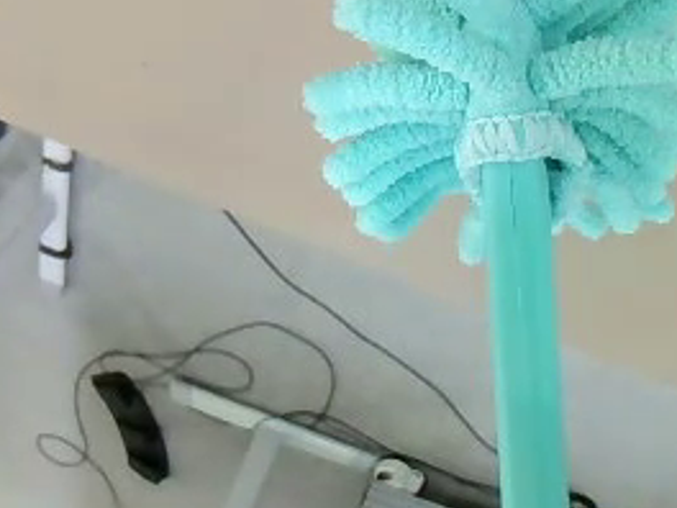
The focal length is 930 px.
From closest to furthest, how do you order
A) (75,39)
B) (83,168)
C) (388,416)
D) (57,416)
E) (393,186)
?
(393,186)
(75,39)
(83,168)
(388,416)
(57,416)

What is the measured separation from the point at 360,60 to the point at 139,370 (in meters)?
1.691

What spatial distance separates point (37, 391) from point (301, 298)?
33.61 inches

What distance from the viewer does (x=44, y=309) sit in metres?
2.037

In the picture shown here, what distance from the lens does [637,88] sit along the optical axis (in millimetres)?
129

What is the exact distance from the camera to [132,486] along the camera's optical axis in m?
2.361

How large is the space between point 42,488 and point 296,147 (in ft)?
7.507

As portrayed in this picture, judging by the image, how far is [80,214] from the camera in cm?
182.6

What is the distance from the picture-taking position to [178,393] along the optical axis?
6.697 ft

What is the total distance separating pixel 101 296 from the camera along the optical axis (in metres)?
1.951

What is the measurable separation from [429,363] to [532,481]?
1.688 metres

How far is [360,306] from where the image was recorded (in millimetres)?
1760

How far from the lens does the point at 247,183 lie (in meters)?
0.539

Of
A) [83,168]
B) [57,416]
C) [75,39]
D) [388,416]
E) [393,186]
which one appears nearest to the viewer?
[393,186]

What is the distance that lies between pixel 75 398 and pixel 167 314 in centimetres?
46.1

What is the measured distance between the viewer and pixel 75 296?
197.4 cm

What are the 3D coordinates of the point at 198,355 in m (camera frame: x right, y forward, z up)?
(-0.302, 1.974, -0.213)

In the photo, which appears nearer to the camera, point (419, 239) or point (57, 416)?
point (419, 239)

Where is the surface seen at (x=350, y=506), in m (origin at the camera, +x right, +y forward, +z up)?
(0.019, 2.096, -0.580)

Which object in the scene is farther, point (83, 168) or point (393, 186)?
point (83, 168)

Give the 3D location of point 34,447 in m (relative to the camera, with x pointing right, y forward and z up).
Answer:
(-0.833, 2.401, -0.508)

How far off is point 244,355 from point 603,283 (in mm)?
1477
